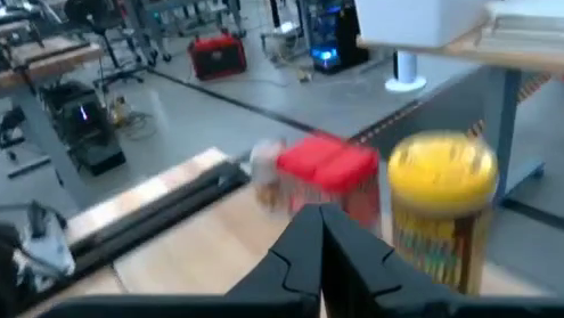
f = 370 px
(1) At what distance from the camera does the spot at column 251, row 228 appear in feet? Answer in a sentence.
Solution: That's 1.1 feet.
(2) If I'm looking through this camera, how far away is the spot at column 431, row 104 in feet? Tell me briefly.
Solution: About 7.5 feet from the camera.
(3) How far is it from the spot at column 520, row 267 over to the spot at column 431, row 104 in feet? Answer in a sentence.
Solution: That's roughly 4.3 feet.
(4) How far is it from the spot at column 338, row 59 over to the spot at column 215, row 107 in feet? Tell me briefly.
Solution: Around 3.6 feet, point to point.
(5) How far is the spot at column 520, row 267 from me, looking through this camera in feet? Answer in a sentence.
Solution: It's about 3.9 feet away.
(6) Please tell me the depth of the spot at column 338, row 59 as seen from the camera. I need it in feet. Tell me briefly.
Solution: Roughly 10.3 feet from the viewpoint.
